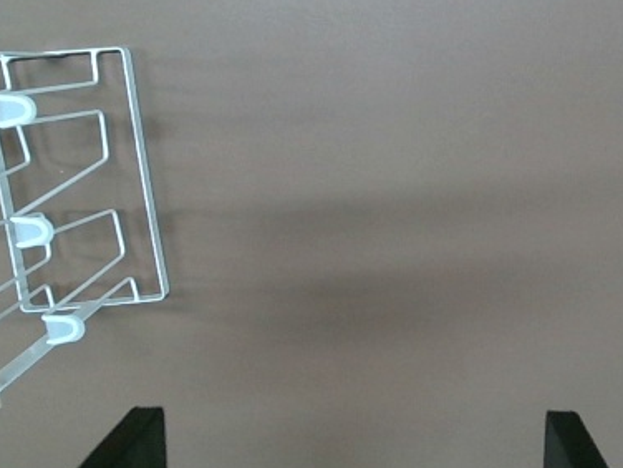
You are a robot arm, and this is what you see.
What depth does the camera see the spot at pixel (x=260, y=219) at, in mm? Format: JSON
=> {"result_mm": 588}
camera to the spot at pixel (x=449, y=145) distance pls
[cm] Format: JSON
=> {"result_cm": 54.7}
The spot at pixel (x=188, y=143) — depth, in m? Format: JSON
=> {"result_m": 0.575}
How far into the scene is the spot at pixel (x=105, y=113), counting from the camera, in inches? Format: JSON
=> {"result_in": 22.6}
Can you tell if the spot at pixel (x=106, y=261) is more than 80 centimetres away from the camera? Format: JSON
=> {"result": false}
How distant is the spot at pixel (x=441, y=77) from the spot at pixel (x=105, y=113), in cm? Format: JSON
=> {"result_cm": 29.2}
